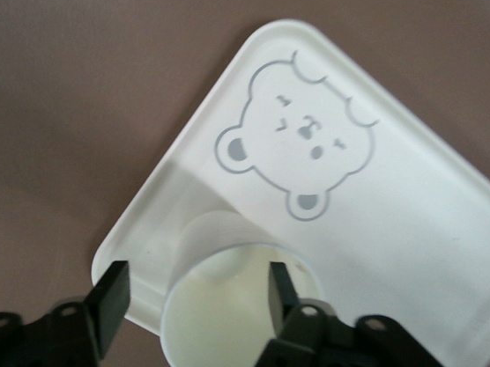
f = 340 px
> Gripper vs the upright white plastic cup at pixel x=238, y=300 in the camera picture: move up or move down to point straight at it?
For the fingers to point right at the upright white plastic cup at pixel x=238, y=300, the wrist-cam view says move down.
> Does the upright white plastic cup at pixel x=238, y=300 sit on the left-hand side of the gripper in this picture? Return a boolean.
false
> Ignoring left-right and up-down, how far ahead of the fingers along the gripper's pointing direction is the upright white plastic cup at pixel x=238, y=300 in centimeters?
The forward distance from the fingertips along the gripper's axis to the upright white plastic cup at pixel x=238, y=300 is 5.3 centimetres.
